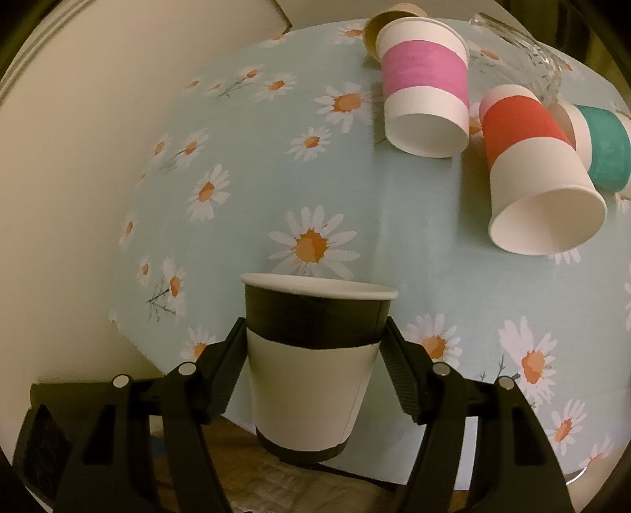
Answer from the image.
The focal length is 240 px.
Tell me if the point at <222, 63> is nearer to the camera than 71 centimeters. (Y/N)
Y
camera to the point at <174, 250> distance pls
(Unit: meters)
About 0.226 meters
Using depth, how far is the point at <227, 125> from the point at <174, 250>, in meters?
About 0.155 meters
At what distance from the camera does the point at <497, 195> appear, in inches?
About 3.4 inches
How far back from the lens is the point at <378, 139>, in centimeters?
About 16.2 centimeters
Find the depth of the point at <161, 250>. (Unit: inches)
About 9.3 inches
